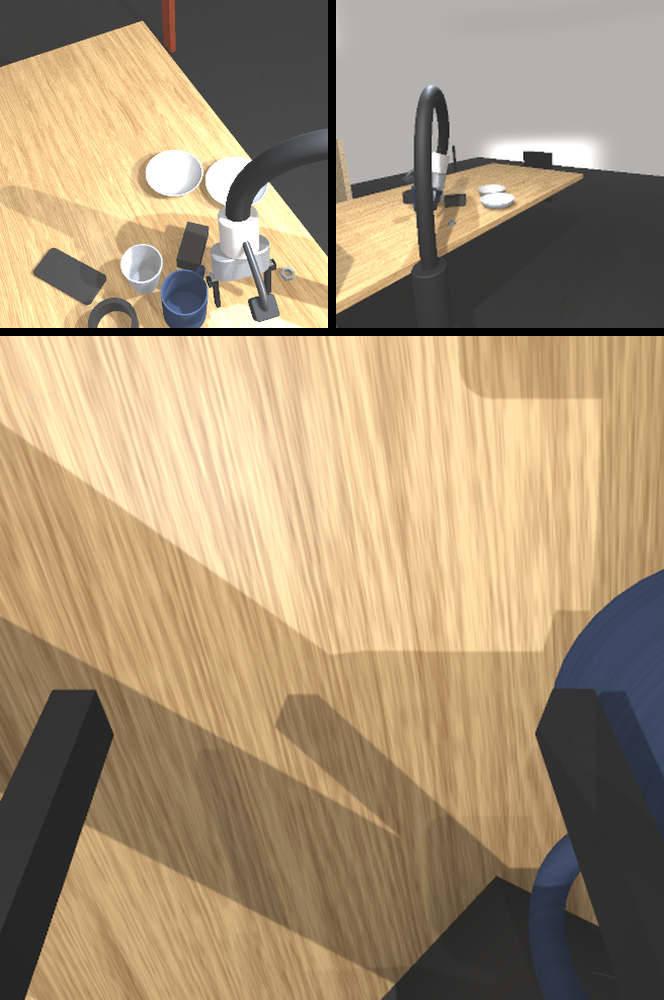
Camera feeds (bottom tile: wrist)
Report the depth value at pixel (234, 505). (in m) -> 0.157 m
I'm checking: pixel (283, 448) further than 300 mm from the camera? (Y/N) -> N
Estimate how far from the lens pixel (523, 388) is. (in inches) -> 5.7 in
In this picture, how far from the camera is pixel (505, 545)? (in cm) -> 16.1 cm
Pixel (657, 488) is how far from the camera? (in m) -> 0.155 m
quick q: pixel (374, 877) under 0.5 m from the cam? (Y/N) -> Y
